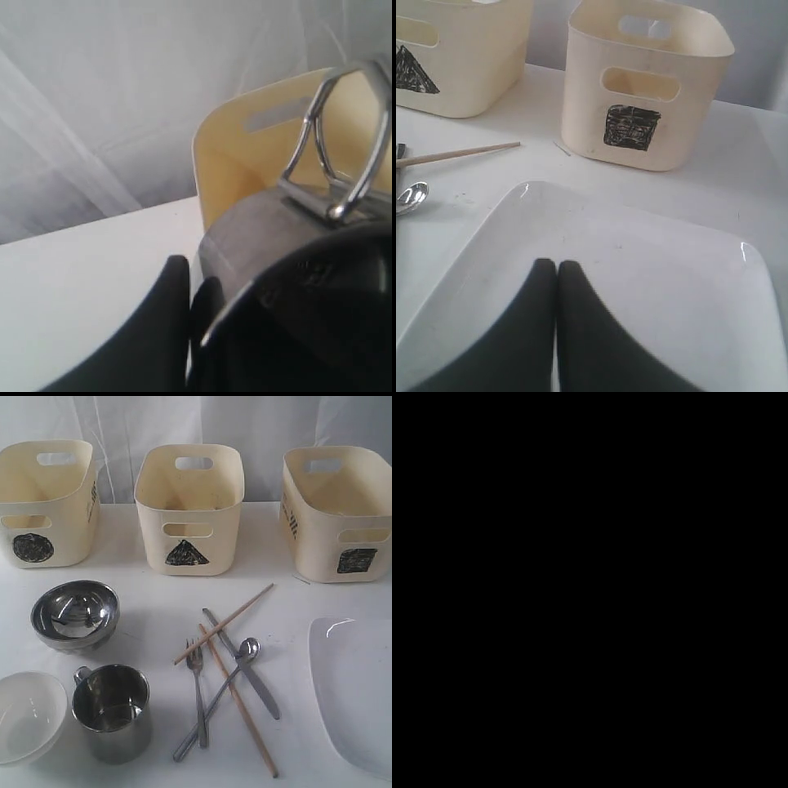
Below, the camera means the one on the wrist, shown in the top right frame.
If the hand keeps moving straight where it points, how far until the fingertips are level with the white plate near (664, 278)? I need it in m.
Roughly 0.188 m.
How big is the sideways gap from the hand to the white plate near (664, 278), and which way? I need it in m.
Right: 0.091 m.
